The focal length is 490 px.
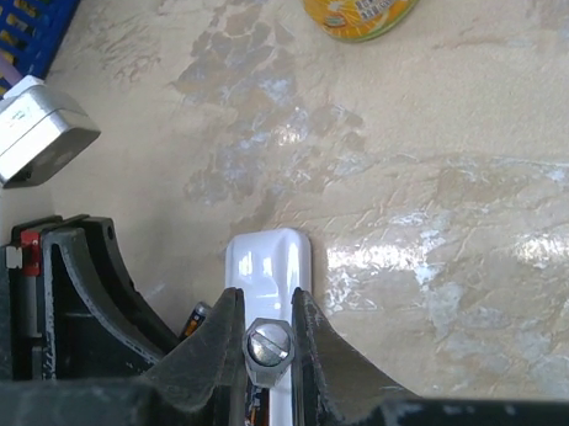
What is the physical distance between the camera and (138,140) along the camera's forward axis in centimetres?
35.6

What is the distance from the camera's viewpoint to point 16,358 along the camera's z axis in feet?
0.667

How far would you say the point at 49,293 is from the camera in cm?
20.5

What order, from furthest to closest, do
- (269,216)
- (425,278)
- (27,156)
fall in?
(269,216) → (425,278) → (27,156)

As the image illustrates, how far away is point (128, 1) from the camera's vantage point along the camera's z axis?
407 millimetres

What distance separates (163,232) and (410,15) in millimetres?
195

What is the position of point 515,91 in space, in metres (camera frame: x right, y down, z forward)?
(0.102, -0.053, 0.218)

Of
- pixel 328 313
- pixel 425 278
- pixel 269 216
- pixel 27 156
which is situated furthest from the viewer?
pixel 269 216

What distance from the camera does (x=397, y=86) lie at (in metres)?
0.251

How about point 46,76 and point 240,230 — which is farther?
point 46,76

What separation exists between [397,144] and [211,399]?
19.6 centimetres

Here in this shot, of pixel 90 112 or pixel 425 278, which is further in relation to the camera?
pixel 90 112

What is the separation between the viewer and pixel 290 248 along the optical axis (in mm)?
239

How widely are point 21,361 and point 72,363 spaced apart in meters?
0.021

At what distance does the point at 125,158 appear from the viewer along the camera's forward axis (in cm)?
36.0

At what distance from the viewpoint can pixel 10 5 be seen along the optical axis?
405mm

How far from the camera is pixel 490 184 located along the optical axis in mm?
214

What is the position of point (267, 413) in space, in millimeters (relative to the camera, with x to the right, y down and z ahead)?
(-8, 94, 222)

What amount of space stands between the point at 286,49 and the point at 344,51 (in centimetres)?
4.1

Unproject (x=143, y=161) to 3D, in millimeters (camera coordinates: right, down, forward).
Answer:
(-101, -36, 347)

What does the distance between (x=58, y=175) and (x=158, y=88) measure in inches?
4.83

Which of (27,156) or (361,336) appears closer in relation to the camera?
(27,156)

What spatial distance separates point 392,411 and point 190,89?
0.328 meters
